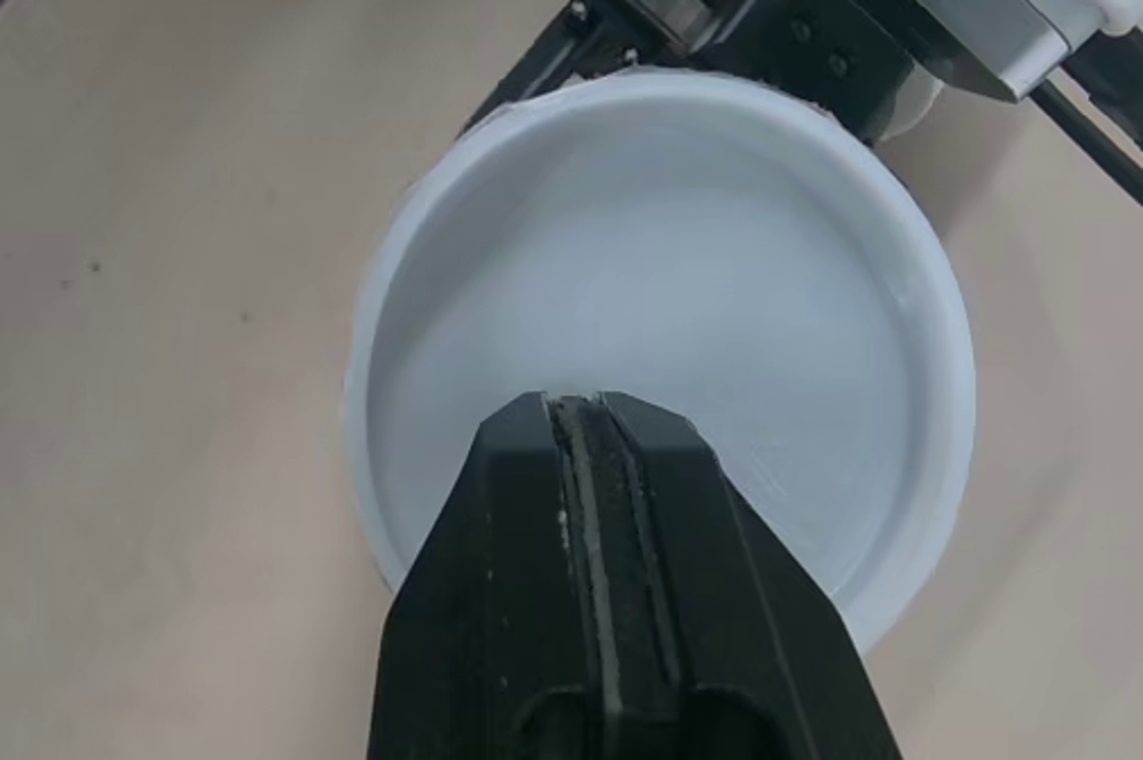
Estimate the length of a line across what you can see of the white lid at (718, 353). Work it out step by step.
Actual size ~ 6.9 cm
Edges: (355, 305), (975, 388)
Size in pixels = sqrt((975 - 355)**2 + (388 - 305)**2) = 626 px
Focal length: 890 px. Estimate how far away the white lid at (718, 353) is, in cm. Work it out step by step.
Distance = focal length * actual size / size in pixels = 890 * 6.9 / 626 = 9.8 cm
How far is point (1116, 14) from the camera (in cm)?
10.9
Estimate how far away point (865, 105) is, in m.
0.156
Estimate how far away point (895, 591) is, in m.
0.095
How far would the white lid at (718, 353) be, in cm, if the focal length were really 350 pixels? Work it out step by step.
Distance = focal length * actual size / size in pixels = 350 * 6.9 / 626 = 3.9 cm
